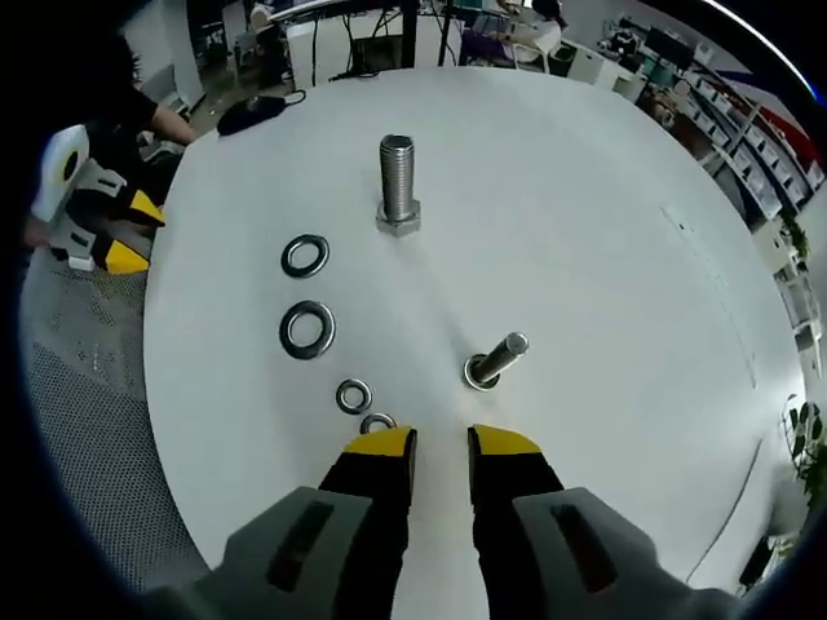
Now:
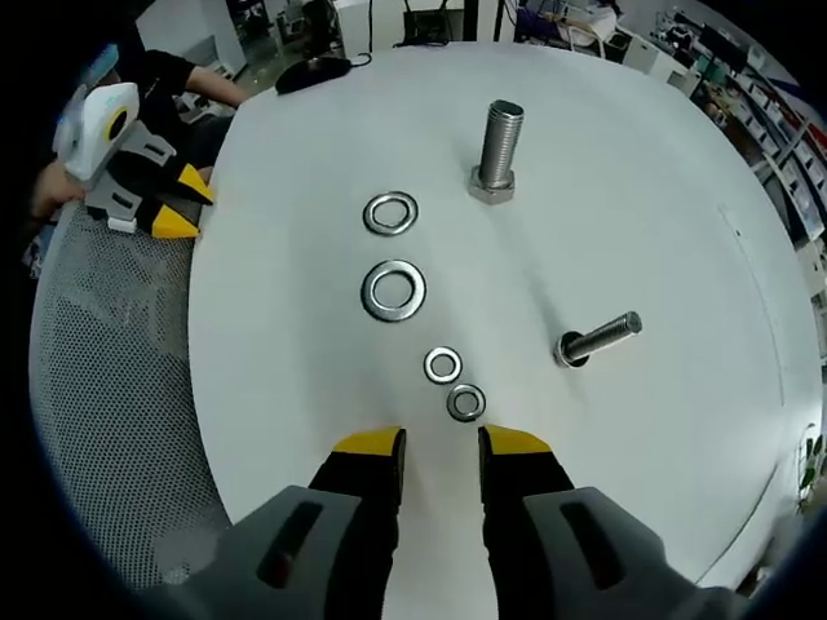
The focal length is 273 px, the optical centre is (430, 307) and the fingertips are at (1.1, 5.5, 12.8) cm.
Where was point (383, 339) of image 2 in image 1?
[299, 374]
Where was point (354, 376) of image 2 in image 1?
[278, 410]
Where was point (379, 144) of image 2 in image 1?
[300, 185]
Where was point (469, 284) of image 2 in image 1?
[376, 318]
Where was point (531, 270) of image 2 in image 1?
[437, 298]
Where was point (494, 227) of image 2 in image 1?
[401, 259]
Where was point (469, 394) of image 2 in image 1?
[380, 421]
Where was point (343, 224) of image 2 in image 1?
[265, 268]
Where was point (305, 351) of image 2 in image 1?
[237, 390]
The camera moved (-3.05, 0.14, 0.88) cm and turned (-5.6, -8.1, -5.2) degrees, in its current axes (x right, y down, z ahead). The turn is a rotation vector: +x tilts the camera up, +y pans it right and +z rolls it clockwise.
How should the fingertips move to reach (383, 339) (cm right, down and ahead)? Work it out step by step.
Match in image 1: (299, 374)
Lens distortion: too large to triangulate
Depth ≈ 14.1 cm
Right of the camera = (x − centre x) × depth / focal length = (383 − 430) × 14.1 / 273 = -2.4 cm
Down from the camera = (y − centre y) × depth / focal length = (339 − 307) × 14.1 / 273 = 1.7 cm
From the fingertips = (right, down, depth) − fingertips = (-2.4, 1.7, 14.1) − (1.1, 5.5, 12.8) = (-3.5, -3.8, 1.3) cm
Between the fingers? no
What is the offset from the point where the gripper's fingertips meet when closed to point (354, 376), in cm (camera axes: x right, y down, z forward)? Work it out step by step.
Match in image 1: (278, 410)
Lens distortion: too large to triangulate
Depth ≈ 13.5 cm
Right of the camera ≈ -3.9 cm
Down from the camera ≈ 3.6 cm
From the fingertips = (right, down, depth) − fingertips = (-3.9, 3.6, 13.5) − (1.1, 5.5, 12.8) = (-5.0, -1.9, 0.7) cm
Between the fingers? no
